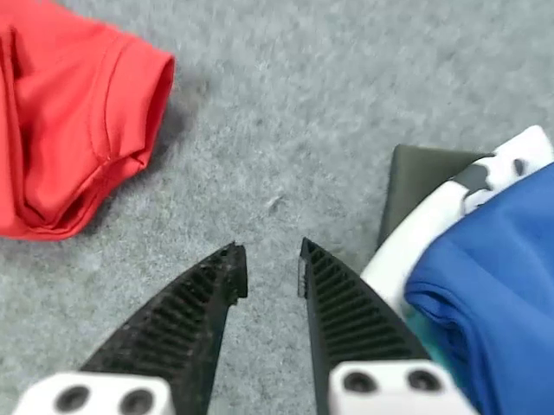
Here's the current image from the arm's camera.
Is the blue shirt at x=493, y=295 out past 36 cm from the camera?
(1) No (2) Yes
1
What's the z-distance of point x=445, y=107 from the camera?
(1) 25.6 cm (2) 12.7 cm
1
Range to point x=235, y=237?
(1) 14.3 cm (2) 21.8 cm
2
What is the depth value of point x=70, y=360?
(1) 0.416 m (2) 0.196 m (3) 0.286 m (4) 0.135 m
2
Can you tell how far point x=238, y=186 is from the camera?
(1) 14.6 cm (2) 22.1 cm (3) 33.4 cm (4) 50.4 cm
2
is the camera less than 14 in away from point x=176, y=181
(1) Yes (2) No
1
